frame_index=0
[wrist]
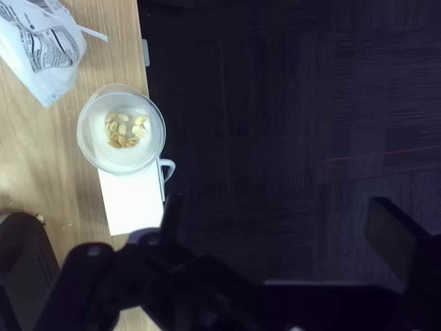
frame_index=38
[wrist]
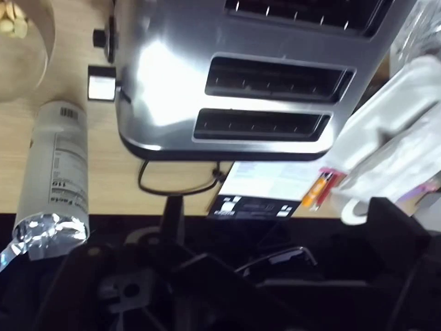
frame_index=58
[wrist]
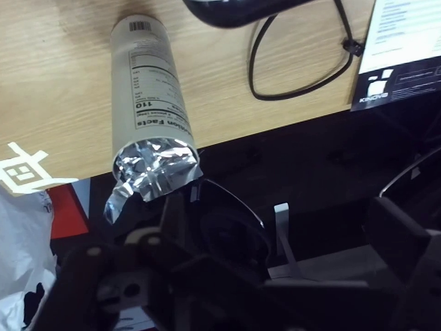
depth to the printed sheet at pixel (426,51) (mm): 477
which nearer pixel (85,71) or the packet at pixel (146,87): packet at pixel (146,87)
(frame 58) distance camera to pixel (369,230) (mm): 159
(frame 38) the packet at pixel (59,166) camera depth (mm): 352
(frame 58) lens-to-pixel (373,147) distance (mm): 1803
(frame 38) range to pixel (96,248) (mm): 106
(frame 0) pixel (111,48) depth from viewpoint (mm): 445
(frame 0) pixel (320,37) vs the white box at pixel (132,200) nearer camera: white box at pixel (132,200)
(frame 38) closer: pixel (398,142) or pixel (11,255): pixel (11,255)
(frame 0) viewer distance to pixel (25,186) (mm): 468
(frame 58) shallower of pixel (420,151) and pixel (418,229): pixel (418,229)
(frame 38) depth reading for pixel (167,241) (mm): 115
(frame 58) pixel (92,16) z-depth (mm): 351
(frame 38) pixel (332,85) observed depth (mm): 348
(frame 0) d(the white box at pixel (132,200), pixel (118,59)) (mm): 190
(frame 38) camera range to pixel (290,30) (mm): 262
